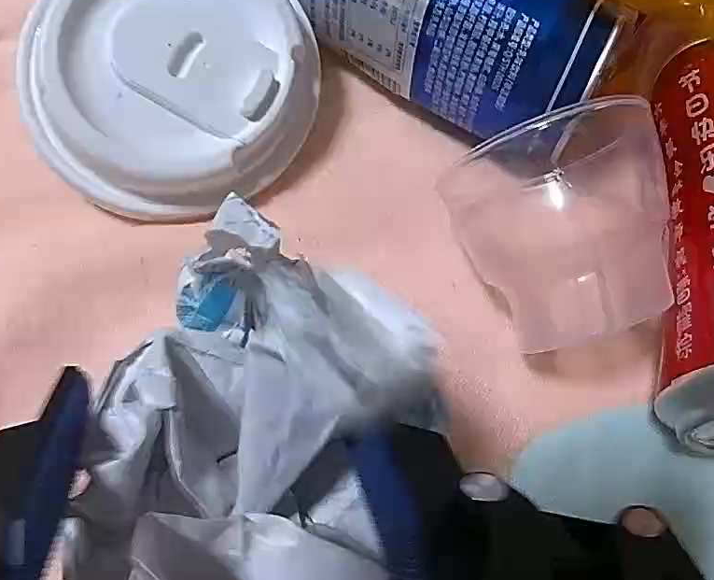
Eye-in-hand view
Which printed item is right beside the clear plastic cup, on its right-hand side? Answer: The red can with white lettering is next to the cup on its right.
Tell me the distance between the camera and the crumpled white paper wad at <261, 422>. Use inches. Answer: 3.9in
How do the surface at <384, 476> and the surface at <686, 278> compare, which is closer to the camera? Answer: the surface at <384, 476>
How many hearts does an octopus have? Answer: Three
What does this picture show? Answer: A gripper's dark jaws are around a crumpled whitish wad on a peach-coloured surface, with a white lid, a clear plastic cup, and blue and red cans nearby.
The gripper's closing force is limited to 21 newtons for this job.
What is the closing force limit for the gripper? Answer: 21 newtons
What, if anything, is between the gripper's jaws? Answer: A crumpled whitish paper-like wad is between the jaws.
